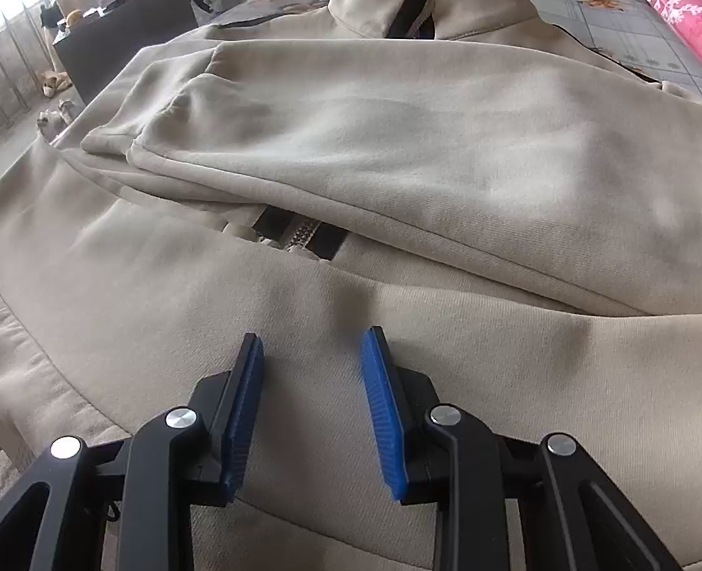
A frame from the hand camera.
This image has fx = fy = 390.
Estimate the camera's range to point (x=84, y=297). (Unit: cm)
14.5 centimetres
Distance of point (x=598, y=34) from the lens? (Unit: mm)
283 millimetres
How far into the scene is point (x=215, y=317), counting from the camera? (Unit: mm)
135 millimetres
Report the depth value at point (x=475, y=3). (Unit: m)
0.227 metres
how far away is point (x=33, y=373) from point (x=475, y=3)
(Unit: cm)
35.3 centimetres
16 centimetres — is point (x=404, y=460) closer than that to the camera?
Yes
